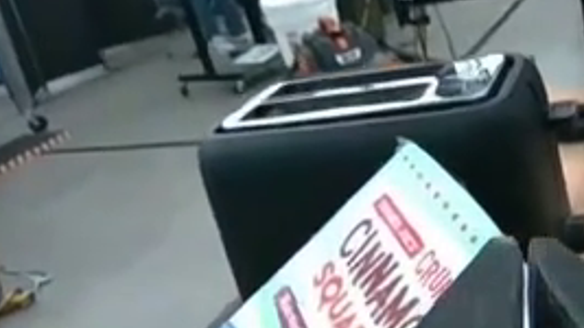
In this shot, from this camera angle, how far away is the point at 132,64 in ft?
19.06

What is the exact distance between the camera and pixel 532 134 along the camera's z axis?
42.1 cm

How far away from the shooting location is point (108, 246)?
2975 millimetres

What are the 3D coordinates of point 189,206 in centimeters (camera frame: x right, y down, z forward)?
(-40.3, 17.4, 312.8)

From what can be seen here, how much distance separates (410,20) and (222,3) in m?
3.42

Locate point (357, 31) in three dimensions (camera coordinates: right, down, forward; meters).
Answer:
(0.283, -0.561, 3.008)

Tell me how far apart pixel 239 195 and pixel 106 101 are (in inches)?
188.09

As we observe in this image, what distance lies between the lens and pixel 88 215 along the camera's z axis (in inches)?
131.53

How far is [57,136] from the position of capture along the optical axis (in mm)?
4626

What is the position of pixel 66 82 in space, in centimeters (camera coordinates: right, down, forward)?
(-150.8, -57.6, 537.9)

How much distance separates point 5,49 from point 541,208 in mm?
4811

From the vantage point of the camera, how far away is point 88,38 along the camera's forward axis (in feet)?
17.43

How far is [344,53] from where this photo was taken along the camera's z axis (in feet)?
9.52

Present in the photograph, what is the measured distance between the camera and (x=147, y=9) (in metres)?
5.26

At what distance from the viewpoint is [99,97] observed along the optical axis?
5.25m

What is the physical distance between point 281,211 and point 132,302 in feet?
6.92

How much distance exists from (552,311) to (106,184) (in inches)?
146.44

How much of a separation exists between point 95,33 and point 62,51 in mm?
280
